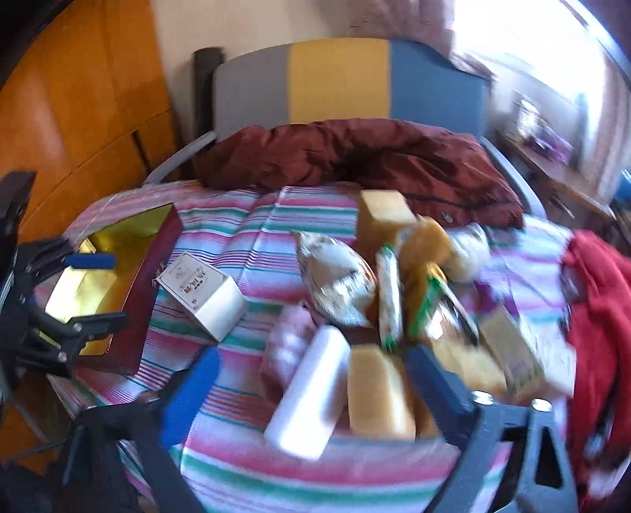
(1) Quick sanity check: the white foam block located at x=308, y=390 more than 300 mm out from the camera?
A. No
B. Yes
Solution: A
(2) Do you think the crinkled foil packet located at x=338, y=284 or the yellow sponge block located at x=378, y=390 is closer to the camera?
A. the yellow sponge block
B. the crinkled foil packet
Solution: A
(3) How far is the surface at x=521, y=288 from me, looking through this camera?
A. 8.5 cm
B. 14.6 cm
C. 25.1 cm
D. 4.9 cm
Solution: C
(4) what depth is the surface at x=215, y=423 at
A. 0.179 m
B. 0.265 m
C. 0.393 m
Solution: A
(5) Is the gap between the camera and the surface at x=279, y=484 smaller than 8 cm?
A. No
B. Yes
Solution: A
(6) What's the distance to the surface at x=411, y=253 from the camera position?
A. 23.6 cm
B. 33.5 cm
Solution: A
